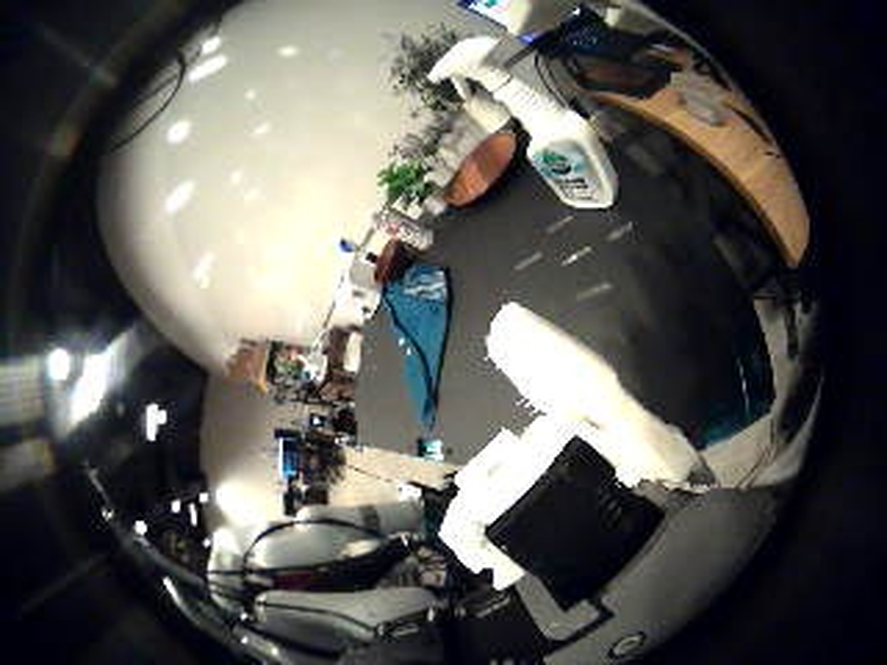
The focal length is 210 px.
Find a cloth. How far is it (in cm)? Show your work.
Pixel: (417, 297)
Edge pixels: (415, 264), (415, 417)
Apparent size = 417 - 264 = 153 px
Real size ~ 39.2 cm
Depth = focal length * real size / apparent size = 210 * 39.2 / 153 = 53.8 cm
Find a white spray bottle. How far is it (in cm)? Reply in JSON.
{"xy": [569, 156], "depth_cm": 17.5}
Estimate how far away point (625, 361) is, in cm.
18.4
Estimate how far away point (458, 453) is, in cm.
34.8
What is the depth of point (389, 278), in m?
0.710
